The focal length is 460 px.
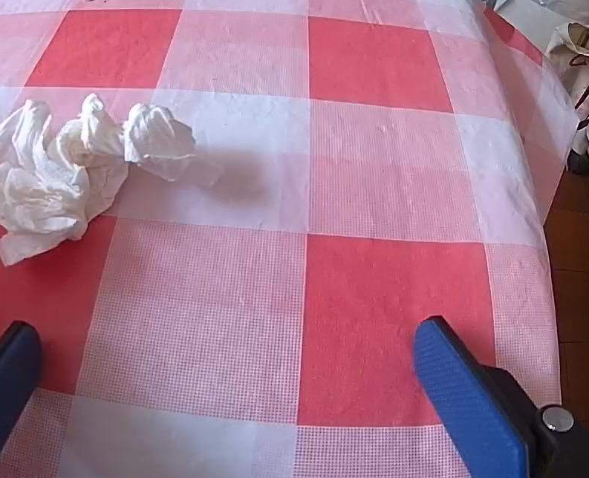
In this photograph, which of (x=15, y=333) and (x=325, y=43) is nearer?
(x=15, y=333)

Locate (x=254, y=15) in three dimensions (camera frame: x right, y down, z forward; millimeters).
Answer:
(-15, -95, 178)

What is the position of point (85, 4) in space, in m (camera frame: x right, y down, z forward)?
(-0.094, -0.108, 0.174)

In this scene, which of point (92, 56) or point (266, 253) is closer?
point (266, 253)

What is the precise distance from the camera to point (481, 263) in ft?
0.430

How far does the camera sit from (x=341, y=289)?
123 mm

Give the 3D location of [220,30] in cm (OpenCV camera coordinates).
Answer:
(-2.9, -8.6, 17.2)

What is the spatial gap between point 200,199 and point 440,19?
0.149m

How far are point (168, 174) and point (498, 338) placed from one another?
10.7 centimetres

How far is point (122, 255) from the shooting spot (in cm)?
12.0

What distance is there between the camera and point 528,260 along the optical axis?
133 millimetres

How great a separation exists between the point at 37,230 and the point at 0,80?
0.088 meters

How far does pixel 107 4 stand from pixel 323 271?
0.155 meters

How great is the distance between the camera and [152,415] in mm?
101

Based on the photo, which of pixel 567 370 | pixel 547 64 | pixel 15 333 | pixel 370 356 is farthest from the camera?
pixel 567 370

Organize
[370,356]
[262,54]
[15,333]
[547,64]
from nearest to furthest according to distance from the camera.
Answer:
[15,333]
[370,356]
[262,54]
[547,64]

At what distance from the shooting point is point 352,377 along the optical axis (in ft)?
0.365

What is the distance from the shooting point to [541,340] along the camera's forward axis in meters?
0.120

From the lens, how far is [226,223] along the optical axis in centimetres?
12.9

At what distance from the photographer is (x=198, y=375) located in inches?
4.22

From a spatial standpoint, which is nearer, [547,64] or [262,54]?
[262,54]

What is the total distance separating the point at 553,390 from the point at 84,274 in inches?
5.41

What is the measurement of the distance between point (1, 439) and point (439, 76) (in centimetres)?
18.8
